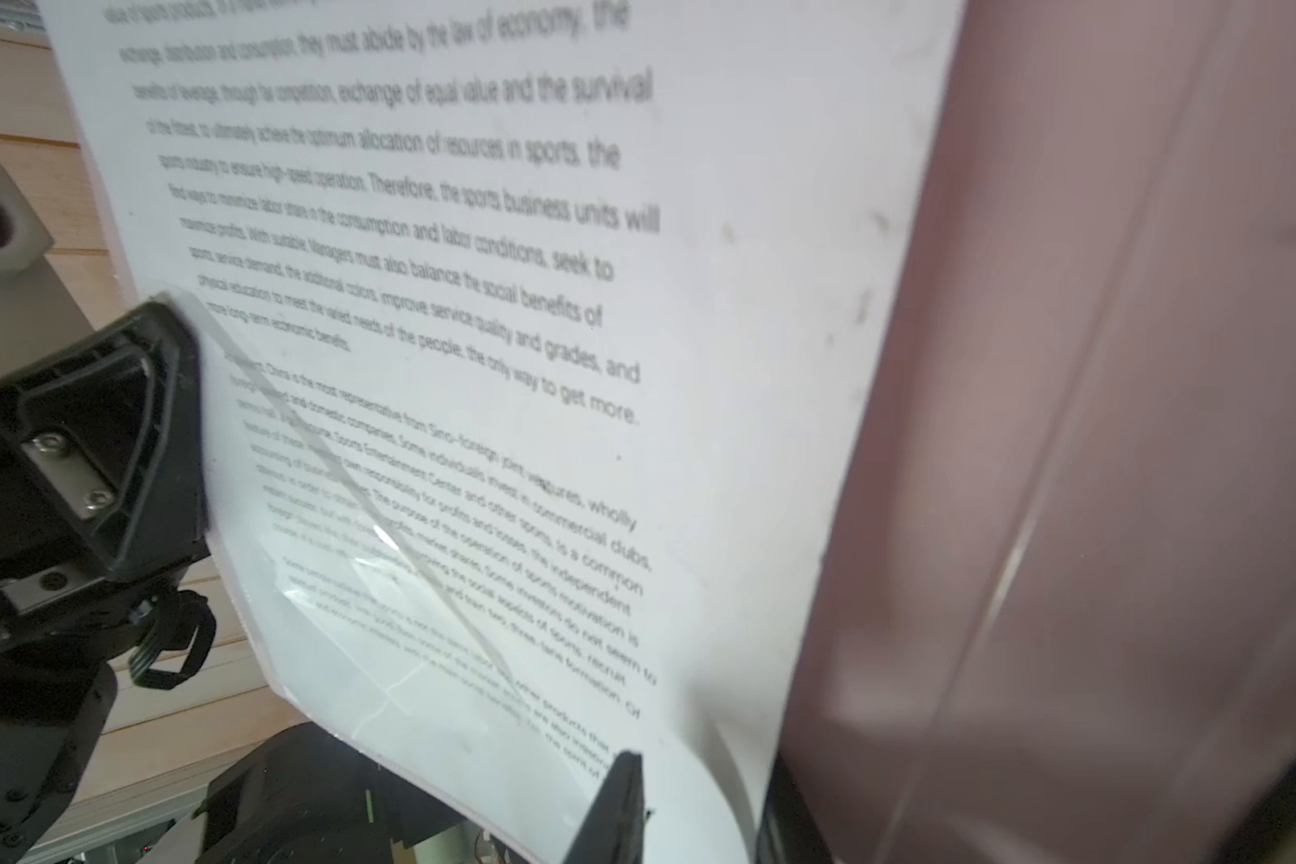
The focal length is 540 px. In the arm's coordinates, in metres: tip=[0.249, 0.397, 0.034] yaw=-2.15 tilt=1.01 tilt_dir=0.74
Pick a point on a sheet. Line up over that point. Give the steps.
Sheet: at (523, 242)
Going straight down, the gripper lands at: (709, 771)
Error right in the picture ≈ -0.015 m
Error up in the picture ≈ 0.083 m
Picture right, in the arm's axes = (cos(yaw), sin(yaw)) = (cos(-2.15), sin(-2.15)) = (-0.547, -0.837)
Picture up, in the arm's axes = (-sin(yaw), cos(yaw)) = (0.837, -0.547)
Move = error right × picture right + error up × picture up = -0.015 × (-0.547, -0.837) + 0.083 × (0.837, -0.547) = (0.078, -0.033) m
New position = tip + move = (0.249, 0.397) + (0.078, -0.033) = (0.327, 0.364) m
Distance to move = √(0.078² + (-0.033)²) = 0.085 m
Lined up before the move (within 0.02 m)? 0.085 ≥ 0.02, so no
